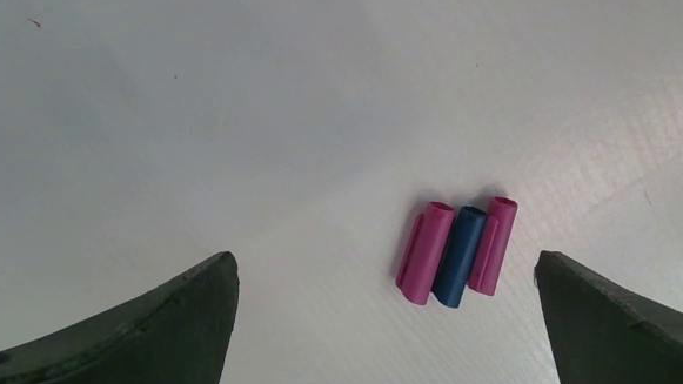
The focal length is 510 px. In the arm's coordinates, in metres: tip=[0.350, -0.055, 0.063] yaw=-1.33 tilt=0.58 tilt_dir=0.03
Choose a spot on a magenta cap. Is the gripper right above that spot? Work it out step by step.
Magenta cap: at (430, 227)
Where the gripper would land: (371, 206)
Gap right in the image: about 0.023 m
Gap up in the image: about -0.008 m
Image right, in the arm's axes = (cos(yaw), sin(yaw)) = (cos(-1.33), sin(-1.33)) = (0.238, -0.971)
Image up, in the arm's axes = (-sin(yaw), cos(yaw)) = (0.971, 0.238)
Move = gap right * image right + gap up * image up = 0.023 * (0.238, -0.971) + (-0.008) * (0.971, 0.238) = (-0.002, -0.024) m
Target = tip + move = (0.350, -0.055) + (-0.002, -0.024) = (0.348, -0.079) m
Distance to move = sqrt((-0.002)^2 + (-0.024)^2) = 0.024 m
Lined up (within 0.02 m)? 0.024 >= 0.02, so no
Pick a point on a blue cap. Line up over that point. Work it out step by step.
Blue cap: at (469, 224)
Where the gripper would land: (371, 206)
Gap right in the image: about 0.038 m
Gap up in the image: about -0.007 m
Image right, in the arm's axes = (cos(yaw), sin(yaw)) = (cos(-1.33), sin(-1.33)) = (0.238, -0.971)
Image up, in the arm's axes = (-sin(yaw), cos(yaw)) = (0.971, 0.238)
Move = gap right * image right + gap up * image up = 0.038 * (0.238, -0.971) + (-0.007) * (0.971, 0.238) = (0.002, -0.039) m
Target = tip + move = (0.350, -0.055) + (0.002, -0.039) = (0.352, -0.094) m
Distance to move = sqrt(0.002^2 + (-0.039)^2) = 0.039 m
Lined up before the move (within 0.02 m)? 0.039 >= 0.02, so no
